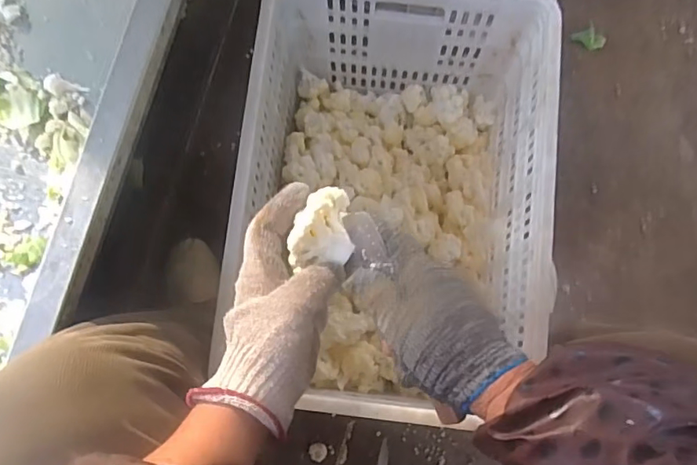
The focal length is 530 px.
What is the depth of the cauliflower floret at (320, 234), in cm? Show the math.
Edge pixels: (321, 188), (321, 264)
Real size ≈ 5.6 cm
Size in pixels = 264 − 188 = 76 px
Distance from the camera = focal length × real size / size in pixels = 530 × 5.6 / 76 = 39.1 cm
